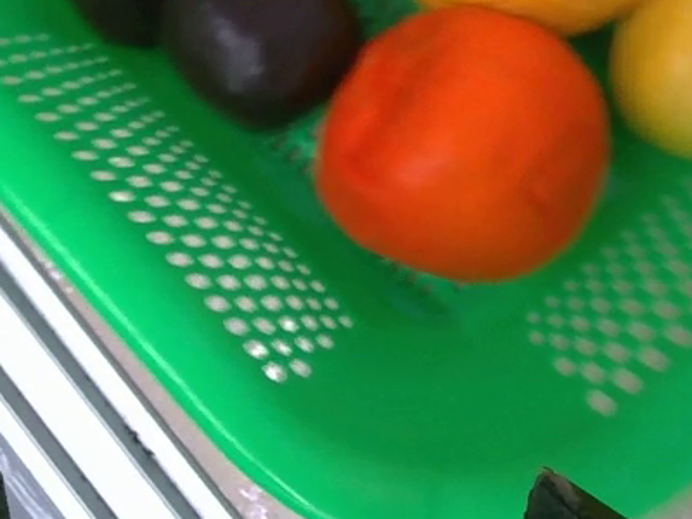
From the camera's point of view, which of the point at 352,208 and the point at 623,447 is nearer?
the point at 623,447

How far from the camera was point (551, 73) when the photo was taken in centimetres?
17.1

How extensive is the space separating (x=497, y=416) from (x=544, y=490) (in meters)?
0.086

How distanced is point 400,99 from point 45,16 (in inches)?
4.78

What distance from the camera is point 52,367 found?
259 mm

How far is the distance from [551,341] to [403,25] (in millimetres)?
96

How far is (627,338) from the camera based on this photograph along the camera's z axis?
171 mm

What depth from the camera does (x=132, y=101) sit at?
0.698 feet

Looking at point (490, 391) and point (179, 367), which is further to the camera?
point (490, 391)

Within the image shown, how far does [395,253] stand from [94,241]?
0.248ft

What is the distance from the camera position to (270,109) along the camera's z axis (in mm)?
195

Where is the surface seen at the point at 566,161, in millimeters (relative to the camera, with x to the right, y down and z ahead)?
(53, -24, 174)

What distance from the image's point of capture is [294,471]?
0.492ft

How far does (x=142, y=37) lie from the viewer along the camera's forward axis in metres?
0.215

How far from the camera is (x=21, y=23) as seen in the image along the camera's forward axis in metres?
0.197

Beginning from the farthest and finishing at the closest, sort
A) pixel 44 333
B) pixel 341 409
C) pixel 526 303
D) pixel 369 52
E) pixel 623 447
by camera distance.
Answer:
1. pixel 44 333
2. pixel 526 303
3. pixel 369 52
4. pixel 341 409
5. pixel 623 447

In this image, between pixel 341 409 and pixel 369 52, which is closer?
pixel 341 409

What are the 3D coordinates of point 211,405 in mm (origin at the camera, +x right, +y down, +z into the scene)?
(-30, 33, 151)

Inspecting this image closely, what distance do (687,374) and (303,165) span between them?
138 millimetres

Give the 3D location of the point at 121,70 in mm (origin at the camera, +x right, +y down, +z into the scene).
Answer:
(-75, -63, 221)

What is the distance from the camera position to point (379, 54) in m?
0.188

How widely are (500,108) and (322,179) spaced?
1.99 inches

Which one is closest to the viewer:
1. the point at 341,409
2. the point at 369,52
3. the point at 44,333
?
the point at 341,409
